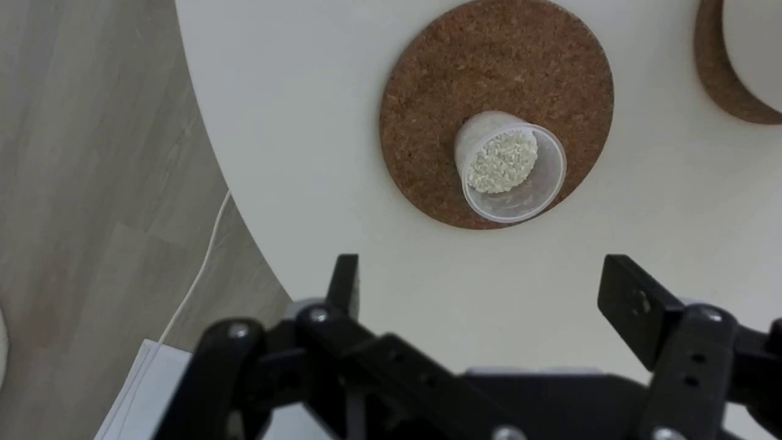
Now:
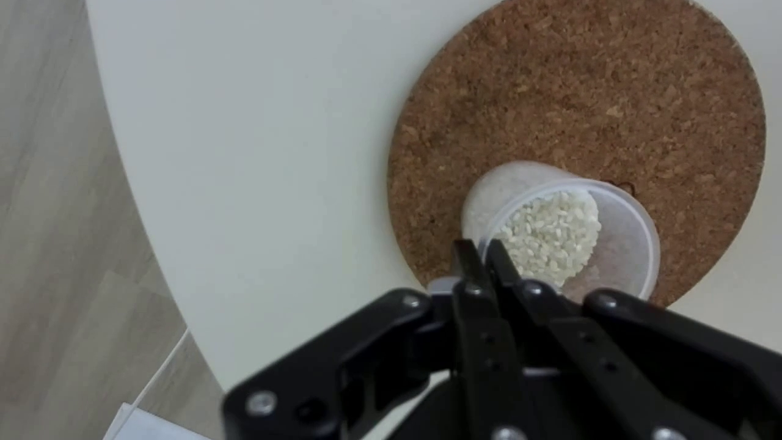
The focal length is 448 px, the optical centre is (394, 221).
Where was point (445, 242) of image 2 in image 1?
[418, 168]
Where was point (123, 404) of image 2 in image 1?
[145, 341]
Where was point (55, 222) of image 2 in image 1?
[63, 181]
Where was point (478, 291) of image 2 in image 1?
on the gripper
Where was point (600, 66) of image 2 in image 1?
[508, 51]
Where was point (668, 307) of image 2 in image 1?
[563, 201]
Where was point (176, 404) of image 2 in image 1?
[192, 337]
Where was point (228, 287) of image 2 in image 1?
[278, 208]
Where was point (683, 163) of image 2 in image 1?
[564, 108]
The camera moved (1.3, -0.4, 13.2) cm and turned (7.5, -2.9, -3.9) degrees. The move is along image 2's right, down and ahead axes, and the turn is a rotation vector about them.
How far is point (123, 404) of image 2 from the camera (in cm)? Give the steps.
Match in image 1: (145, 341)
Lens distortion: small
Without the rotation = (145, 341) rotated by (-7.5, 2.9, 3.9) degrees = (155, 385)
Parallax in x = 155 - 123 = 32 px
Pixels from centre = 155 - 394 = -239 px
Depth = (focal length * move right - pixels from centre * move ahead) / parallax = (448 * 1.3 - (-239) * 13.2) / 32 = (582.4 - (-3154.8)) / 32 = 3737.2 / 32 = 116.8 cm
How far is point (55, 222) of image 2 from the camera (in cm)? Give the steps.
Match in image 1: (63, 181)
Lens distortion: small
Without the rotation = (63, 181) rotated by (-7.5, 2.9, 3.9) degrees = (100, 219)
Parallax in x = 100 - 55 = 45 px
Pixels from centre = 100 - 394 = -294 px
Depth = (focal length * move right - pixels from centre * move ahead) / parallax = (448 * 1.3 - (-294) * 13.2) / 45 = (582.4 - (-3880.8)) / 45 = 4463.2 / 45 = 99.2 cm
